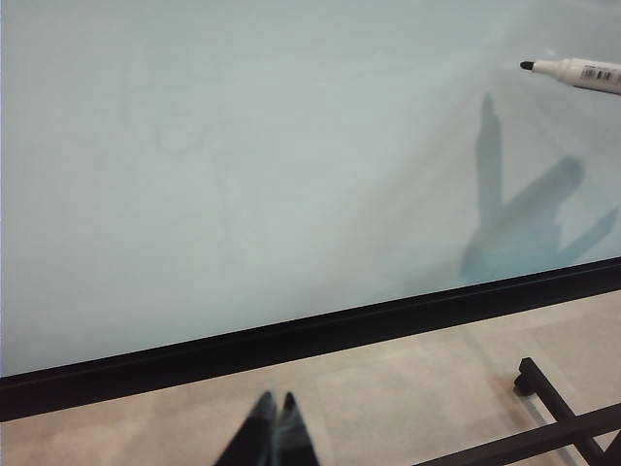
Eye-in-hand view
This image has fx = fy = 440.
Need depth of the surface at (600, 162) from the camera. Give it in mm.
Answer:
around 370 millimeters
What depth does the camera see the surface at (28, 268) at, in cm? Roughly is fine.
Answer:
around 33 centimeters
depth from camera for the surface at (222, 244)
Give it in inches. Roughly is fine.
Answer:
around 14 inches
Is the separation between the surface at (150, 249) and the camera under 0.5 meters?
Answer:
yes
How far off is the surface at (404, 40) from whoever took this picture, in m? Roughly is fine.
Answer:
around 0.31 meters
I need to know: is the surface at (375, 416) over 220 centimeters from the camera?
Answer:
no
